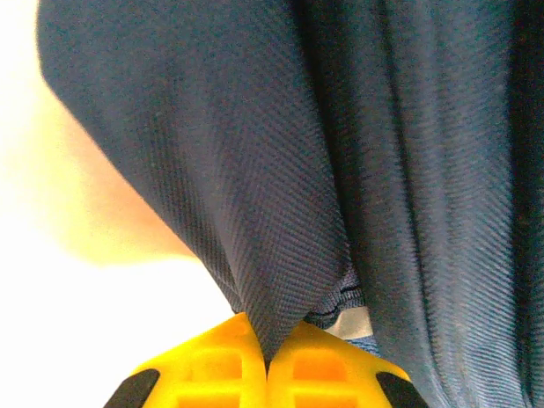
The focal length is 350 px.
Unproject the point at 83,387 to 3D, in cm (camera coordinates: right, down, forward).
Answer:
(-5.7, 5.6, 10.2)

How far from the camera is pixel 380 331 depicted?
0.088m

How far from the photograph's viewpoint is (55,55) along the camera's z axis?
0.221 ft

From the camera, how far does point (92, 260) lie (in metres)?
0.090

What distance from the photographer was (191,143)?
2.61 inches

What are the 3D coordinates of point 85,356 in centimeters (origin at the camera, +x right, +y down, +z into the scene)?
(-5.5, 4.5, 9.9)

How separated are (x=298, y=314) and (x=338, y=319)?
0.020 metres

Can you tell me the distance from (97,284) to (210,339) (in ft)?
0.129

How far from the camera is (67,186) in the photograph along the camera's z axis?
8.0 centimetres

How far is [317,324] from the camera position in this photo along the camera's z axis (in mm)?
87

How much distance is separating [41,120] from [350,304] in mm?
83

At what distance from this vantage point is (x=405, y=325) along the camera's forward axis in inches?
3.30

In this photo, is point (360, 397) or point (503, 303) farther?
point (503, 303)

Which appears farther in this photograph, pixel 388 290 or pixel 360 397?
pixel 388 290

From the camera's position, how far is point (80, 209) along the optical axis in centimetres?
8.3

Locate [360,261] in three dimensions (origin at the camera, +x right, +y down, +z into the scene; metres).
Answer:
(0.021, 0.014, 0.082)

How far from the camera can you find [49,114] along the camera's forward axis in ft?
0.241

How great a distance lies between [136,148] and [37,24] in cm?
3.0

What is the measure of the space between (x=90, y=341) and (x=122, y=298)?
0.053 feet
